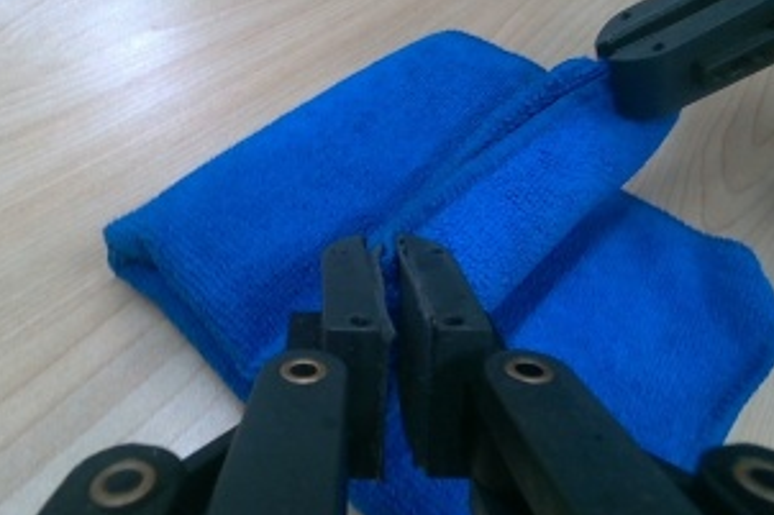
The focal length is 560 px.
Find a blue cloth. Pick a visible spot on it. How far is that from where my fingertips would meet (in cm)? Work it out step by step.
Where the fingertips would meet: pixel (371, 288), depth: about 11.4 cm
Blue cloth: pixel (465, 147), depth: about 16.3 cm
Forward = object depth - fingertip depth = 16.3 - 11.4 = 4.9 cm
Right of the fingertips: about 3.2 cm
Down from the fingertips: about -3.8 cm
Total distance = sqrt(forward^2 + right^2 + down^2) = sqrt(4.9^2 + 3.2^2 + (-3.8)^2) = 7.0 cm
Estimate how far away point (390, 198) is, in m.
0.164
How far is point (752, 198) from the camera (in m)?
0.221
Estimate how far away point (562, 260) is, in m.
0.175
